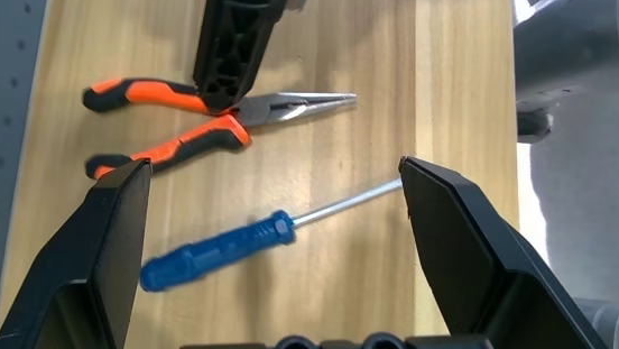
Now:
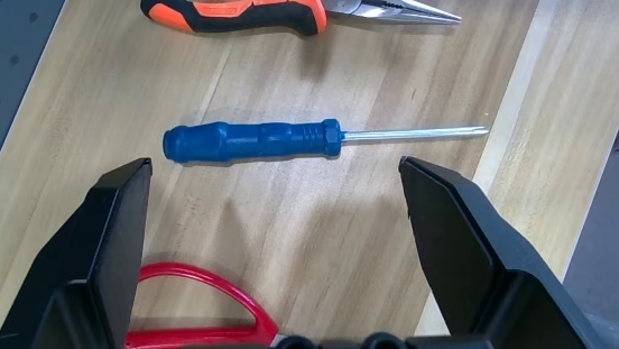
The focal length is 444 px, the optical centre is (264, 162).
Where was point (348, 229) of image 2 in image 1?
[325, 303]
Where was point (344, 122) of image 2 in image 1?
[290, 210]
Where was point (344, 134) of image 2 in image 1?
[293, 220]
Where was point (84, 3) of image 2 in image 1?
[36, 175]
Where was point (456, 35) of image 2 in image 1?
[359, 106]
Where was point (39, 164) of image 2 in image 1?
hidden
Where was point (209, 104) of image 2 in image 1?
[170, 230]
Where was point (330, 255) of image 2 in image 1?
[318, 333]
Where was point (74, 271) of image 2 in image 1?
on the gripper
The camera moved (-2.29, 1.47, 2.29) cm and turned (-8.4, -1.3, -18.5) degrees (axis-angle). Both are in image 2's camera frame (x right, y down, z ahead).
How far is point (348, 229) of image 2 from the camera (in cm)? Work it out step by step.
Match in image 1: (325, 303)
Lens distortion: small
With the camera's turn undone = (325, 303) rotated by (8.4, 1.3, 18.5) degrees = (297, 248)
Disparity in x = 297 − 348 = -51 px
Pixels from centre = 297 − 264 = 33 px
Depth = (focal length × move right − pixels from centre × move ahead) ÷ disparity = (444 × (-2.29) − 33 × 2.29) ÷ (-51) = (-1016.76 − 75.57) ÷ (-51) = -1092.33 ÷ (-51) = 21.4 cm
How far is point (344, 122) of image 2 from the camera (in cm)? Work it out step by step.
Match in image 1: (290, 210)
Lens distortion: small
With the camera's turn undone = (290, 210) rotated by (8.4, 1.3, 18.5) degrees = (294, 153)
Disparity in x = 294 − 344 = -50 px
Pixels from centre = 294 − 264 = 30 px
Depth = (focal length × move right − pixels from centre × move ahead) ÷ disparity = (444 × (-2.29) − 30 × 2.29) ÷ (-50) = (-1016.76 − 68.7) ÷ (-50) = -1085.46 ÷ (-50) = 21.7 cm
